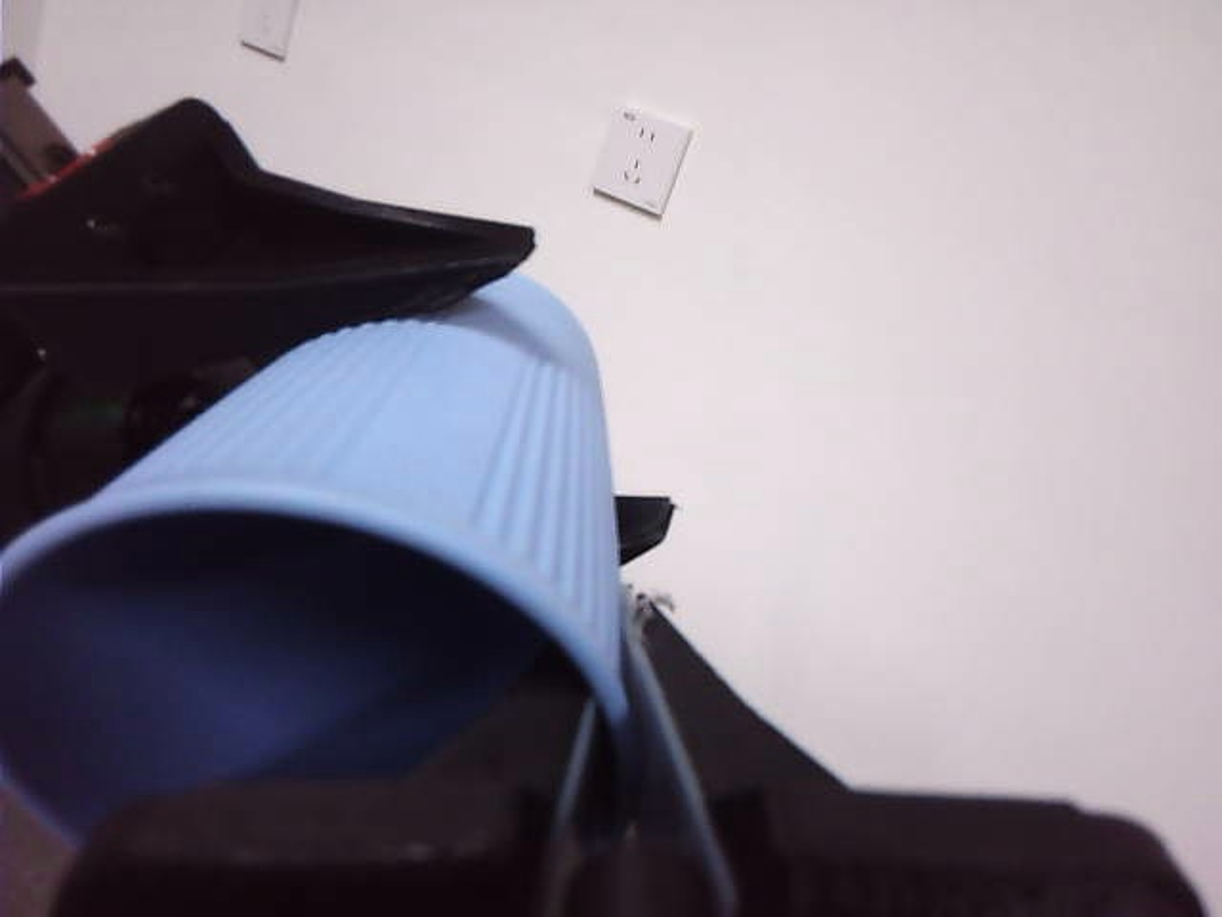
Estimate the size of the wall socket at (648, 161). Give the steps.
Physical span: about 7.5 cm
Edge pixels: (604, 146), (676, 172)
Span in the image = sqrt((676 - 604)^2 + (172 - 146)^2) = 77 px
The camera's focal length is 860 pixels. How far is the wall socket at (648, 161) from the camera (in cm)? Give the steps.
Distance = focal length * physical span / span in the image = 860 * 7.5 / 77 = 83.8 cm
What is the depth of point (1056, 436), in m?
0.70
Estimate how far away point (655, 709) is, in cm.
9.6
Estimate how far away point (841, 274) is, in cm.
74.6
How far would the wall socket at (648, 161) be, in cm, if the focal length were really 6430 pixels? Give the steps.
Distance = focal length * physical span / span in the image = 6430 * 7.5 / 77 = 626.3 cm
